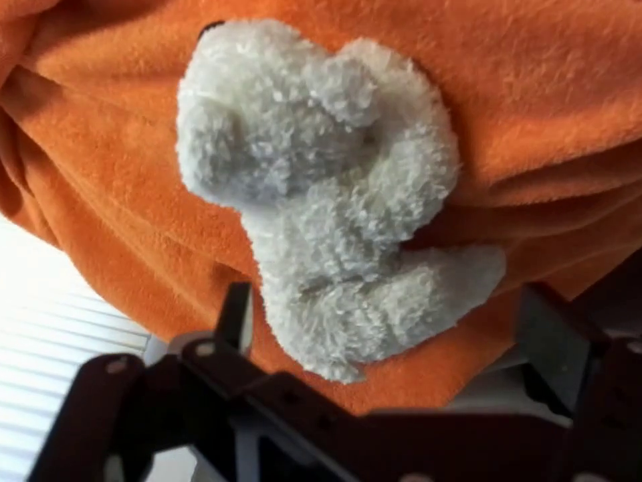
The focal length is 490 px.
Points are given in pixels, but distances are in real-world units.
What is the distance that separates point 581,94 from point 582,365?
10.1 centimetres

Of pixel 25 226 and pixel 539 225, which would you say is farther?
pixel 25 226

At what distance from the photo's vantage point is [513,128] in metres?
0.199

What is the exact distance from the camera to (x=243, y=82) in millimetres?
167

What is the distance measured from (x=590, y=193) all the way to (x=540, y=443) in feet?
0.538

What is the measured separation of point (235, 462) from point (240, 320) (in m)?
0.036

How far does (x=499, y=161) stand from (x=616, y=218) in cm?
12.5

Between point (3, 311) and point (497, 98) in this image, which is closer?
point (497, 98)

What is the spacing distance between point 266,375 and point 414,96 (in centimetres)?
13.2

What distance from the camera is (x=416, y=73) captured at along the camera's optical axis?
0.192m

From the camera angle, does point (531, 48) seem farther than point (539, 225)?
No

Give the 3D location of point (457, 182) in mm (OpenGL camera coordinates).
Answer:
(58, 25, -214)

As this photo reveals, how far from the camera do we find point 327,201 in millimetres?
194

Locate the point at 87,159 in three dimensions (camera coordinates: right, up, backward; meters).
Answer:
(-0.148, 0.052, -0.302)

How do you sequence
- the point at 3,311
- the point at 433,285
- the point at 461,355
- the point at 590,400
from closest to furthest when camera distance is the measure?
the point at 590,400 < the point at 433,285 < the point at 461,355 < the point at 3,311

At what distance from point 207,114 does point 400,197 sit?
0.080 metres

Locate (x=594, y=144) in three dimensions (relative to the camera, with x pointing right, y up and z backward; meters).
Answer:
(0.101, 0.036, -0.189)

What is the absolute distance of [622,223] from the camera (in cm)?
29.1

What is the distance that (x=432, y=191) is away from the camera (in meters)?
0.197

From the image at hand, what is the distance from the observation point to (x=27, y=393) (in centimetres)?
52.9

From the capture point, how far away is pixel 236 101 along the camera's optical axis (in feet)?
0.550

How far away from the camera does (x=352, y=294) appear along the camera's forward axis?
22.4 cm

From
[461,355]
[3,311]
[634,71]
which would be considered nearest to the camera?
[634,71]
